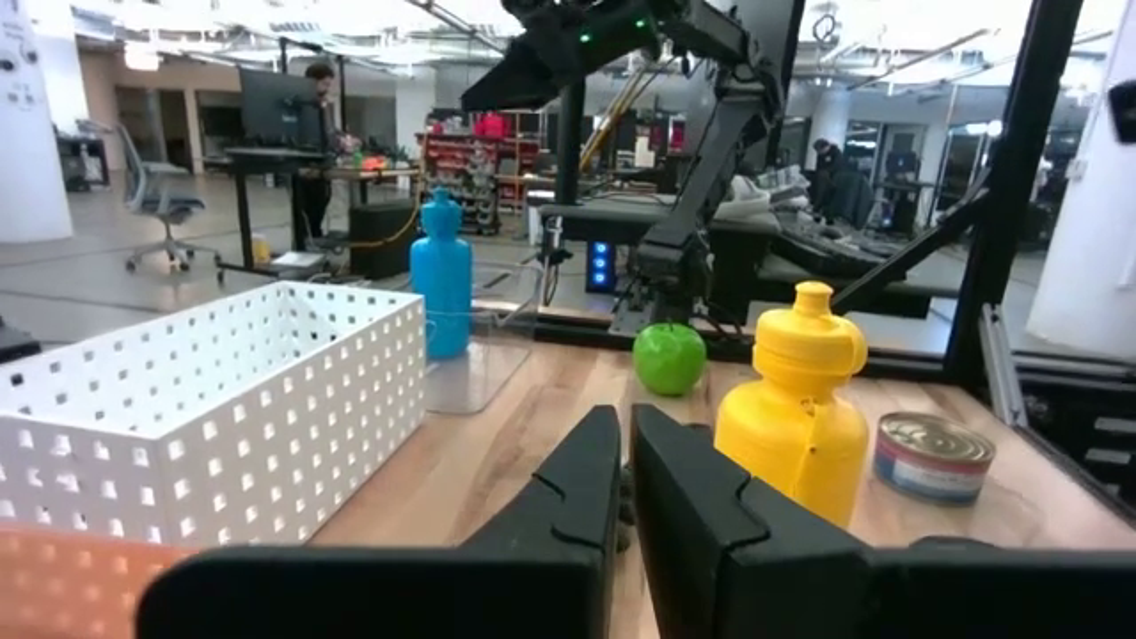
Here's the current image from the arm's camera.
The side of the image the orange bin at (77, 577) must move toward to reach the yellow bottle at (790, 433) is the right.
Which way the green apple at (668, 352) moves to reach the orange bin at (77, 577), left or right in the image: left.
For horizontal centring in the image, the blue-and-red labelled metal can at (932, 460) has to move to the left.
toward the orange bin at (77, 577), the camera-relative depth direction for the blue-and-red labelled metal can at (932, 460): closer
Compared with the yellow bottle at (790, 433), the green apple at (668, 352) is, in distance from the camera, farther.
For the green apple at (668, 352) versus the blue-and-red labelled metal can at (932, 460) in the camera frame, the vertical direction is up.
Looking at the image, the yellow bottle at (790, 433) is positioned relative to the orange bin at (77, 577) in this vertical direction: up.
